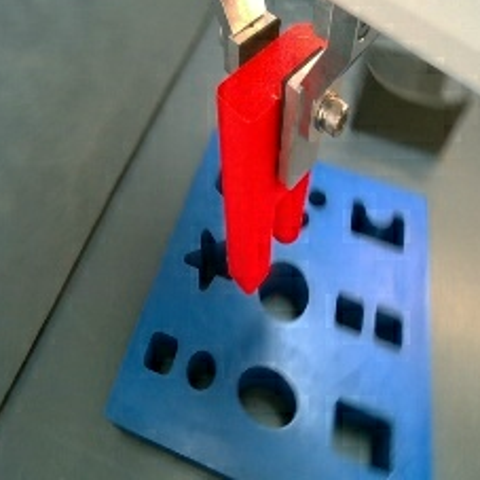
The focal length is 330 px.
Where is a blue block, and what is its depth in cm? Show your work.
Pixel: (347, 379)
Edges: (151, 290), (428, 358)
Span in pixels = √((428 - 151)² + (358 - 290)²) = 285 px
Actual span ≈ 22.6 cm
Distance = focal length · actual span / span in pixels = 330 · 22.6 / 285 = 26.2 cm
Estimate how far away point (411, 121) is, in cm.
40.2
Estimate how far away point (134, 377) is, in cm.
24.4
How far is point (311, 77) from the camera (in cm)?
11.0
